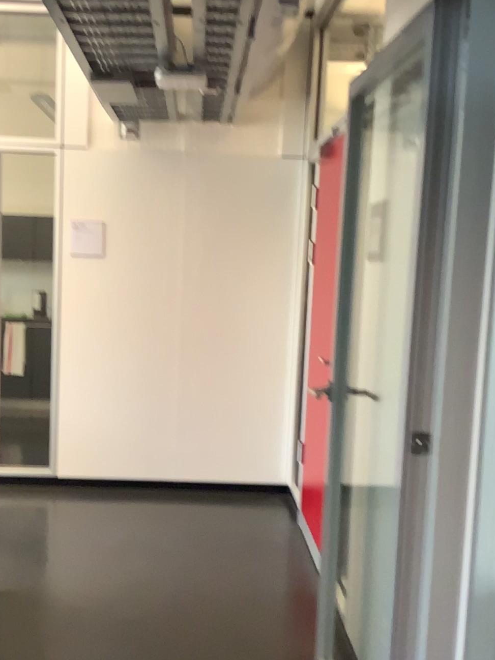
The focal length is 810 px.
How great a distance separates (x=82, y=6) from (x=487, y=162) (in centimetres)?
139

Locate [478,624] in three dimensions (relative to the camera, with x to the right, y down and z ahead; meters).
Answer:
(0.53, 0.68, 1.89)

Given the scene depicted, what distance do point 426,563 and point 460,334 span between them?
0.55 meters

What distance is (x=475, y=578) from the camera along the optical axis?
1869mm

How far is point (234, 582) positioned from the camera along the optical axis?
3.77 meters

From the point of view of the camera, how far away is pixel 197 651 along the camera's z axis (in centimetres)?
306

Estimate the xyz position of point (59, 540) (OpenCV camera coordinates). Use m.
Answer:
(-0.97, 1.09, 4.15)

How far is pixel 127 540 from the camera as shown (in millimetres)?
4226

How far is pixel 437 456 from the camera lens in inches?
74.0

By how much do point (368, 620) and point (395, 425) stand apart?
0.64m

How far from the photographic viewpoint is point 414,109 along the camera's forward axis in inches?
96.1

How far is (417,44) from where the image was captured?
2.06 m

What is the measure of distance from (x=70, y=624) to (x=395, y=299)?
6.09 feet

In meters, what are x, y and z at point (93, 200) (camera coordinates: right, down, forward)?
(-0.94, -0.79, 4.97)

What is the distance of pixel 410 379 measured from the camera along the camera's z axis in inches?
77.4

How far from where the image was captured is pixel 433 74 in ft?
6.47
